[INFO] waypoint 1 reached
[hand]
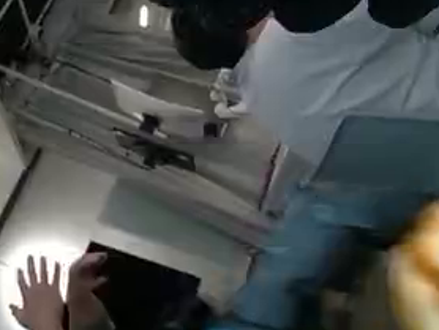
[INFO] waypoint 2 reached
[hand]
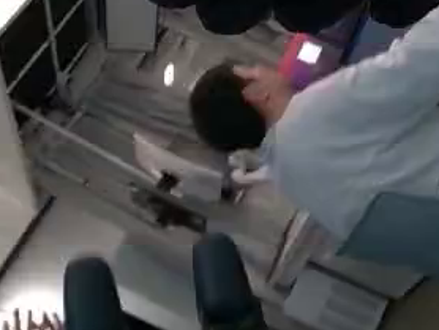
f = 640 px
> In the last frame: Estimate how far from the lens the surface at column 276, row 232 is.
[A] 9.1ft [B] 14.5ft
[B]
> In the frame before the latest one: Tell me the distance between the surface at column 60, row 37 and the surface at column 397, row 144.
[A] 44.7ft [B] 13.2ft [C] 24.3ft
[B]
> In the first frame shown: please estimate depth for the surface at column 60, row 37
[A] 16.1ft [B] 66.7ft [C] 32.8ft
[A]
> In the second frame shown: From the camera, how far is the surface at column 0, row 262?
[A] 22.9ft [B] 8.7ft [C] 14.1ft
[C]
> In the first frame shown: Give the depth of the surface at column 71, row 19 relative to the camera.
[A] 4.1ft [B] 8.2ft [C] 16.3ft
[C]
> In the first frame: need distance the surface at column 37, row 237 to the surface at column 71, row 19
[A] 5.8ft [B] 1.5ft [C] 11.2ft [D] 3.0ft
[A]
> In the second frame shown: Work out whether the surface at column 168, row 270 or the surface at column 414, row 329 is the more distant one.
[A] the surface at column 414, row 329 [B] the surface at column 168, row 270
[B]
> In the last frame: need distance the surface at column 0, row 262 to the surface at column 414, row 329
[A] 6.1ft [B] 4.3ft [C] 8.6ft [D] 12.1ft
[C]
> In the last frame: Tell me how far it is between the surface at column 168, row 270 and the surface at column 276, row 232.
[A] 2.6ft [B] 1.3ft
[A]
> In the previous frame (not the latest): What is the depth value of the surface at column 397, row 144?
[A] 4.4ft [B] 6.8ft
[A]
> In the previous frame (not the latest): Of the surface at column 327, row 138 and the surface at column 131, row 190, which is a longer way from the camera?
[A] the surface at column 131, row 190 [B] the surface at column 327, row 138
[A]
